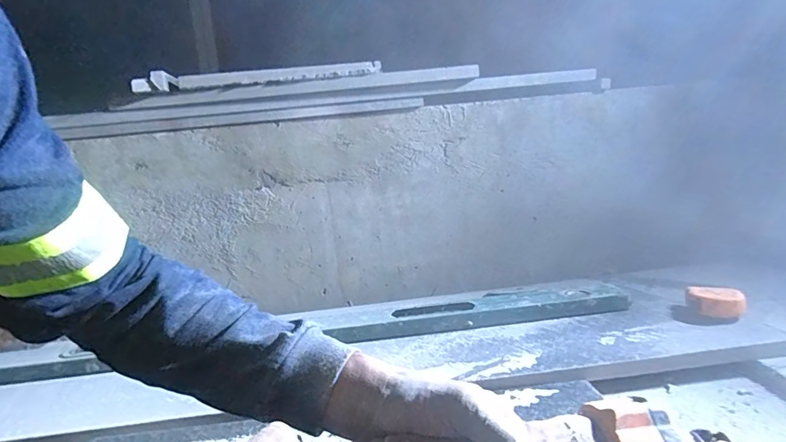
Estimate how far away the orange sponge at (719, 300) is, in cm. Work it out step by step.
Opposite edges: (685, 301), (746, 304)
Physical span: about 7.7 cm
Apparent span = sqrt((746 - 685)^2 + (304 - 301)^2) = 61 px
Focal length: about 430 px
Depth = focal length * physical span / apparent span = 430 * 7.7 / 61 = 54.3 cm
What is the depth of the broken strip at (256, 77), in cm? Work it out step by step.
Opposite edges: (130, 83), (377, 72)
Physical span: about 39.5 cm
Apparent span = sqrt((377 - 130)^2 + (83 - 72)^2) = 247 px
Depth = focal length * physical span / apparent span = 430 * 39.5 / 247 = 68.8 cm
